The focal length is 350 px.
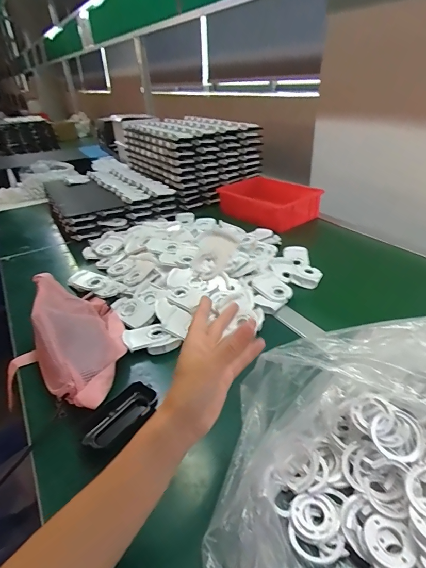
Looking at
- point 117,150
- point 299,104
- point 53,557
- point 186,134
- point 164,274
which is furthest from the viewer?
point 117,150

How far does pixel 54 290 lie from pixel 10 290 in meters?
0.539

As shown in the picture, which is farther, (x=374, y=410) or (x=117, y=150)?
(x=117, y=150)

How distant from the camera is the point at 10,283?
1012mm

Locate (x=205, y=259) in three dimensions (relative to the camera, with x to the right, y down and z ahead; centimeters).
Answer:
(-1.2, -3.8, 52.0)

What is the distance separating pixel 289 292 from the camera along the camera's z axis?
28.19 inches

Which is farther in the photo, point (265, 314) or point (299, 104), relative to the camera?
point (299, 104)

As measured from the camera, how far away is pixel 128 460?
0.312 m

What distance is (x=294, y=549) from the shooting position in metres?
0.338

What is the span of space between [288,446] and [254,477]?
0.078 m

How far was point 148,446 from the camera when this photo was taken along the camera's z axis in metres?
0.312

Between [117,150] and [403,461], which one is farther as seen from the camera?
[117,150]

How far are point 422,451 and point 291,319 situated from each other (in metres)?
0.361

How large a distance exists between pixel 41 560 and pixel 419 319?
1.489 feet

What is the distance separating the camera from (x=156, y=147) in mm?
1139

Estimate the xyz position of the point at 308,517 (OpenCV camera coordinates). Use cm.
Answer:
(9.7, 23.9, 35.7)

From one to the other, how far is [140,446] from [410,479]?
0.855 ft

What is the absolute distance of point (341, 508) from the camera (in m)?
0.351

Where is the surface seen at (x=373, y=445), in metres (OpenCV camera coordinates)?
(0.173, 0.174, 0.376)

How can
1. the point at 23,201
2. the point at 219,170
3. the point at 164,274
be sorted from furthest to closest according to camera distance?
1. the point at 23,201
2. the point at 219,170
3. the point at 164,274

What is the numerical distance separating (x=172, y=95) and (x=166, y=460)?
2810mm

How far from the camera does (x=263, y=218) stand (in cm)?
104.7

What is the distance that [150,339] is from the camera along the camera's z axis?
597mm
